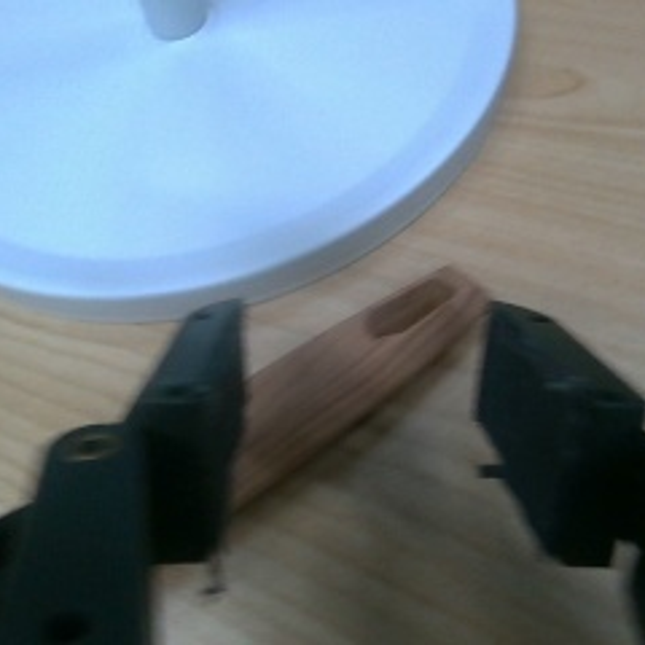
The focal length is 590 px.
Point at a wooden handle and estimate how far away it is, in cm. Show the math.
Pixel: (323, 385)
Opposite edges: (316, 340), (368, 412)
Apparent size = √((368 − 316)² + (412 − 340)²) = 89 px
Physical size ≈ 2.1 cm
Depth = focal length × physical size ÷ apparent size = 590 × 2.1 ÷ 89 = 13.9 cm
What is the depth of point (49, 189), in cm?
16.6
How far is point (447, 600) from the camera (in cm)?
11.5
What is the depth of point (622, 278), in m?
0.142
